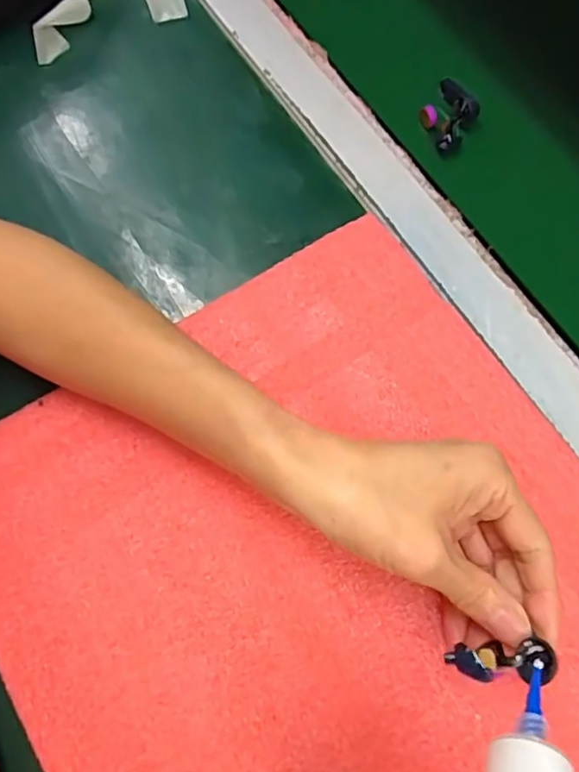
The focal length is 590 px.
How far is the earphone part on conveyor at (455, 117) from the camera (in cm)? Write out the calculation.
Edges: (474, 97), (436, 151)
True size ≈ 4.0 cm
Size in pixels = √((474 − 436)² + (151 − 97)²) = 66 px
Depth = focal length × true size / size in pixels = 590 × 4.0 / 66 = 35.8 cm
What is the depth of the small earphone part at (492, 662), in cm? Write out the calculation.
Edges: (443, 657), (557, 661)
True size ≈ 4.2 cm
Size in pixels = √((557 − 443)² + (661 − 657)²) = 114 px
Depth = focal length × true size / size in pixels = 590 × 4.2 / 114 = 21.7 cm
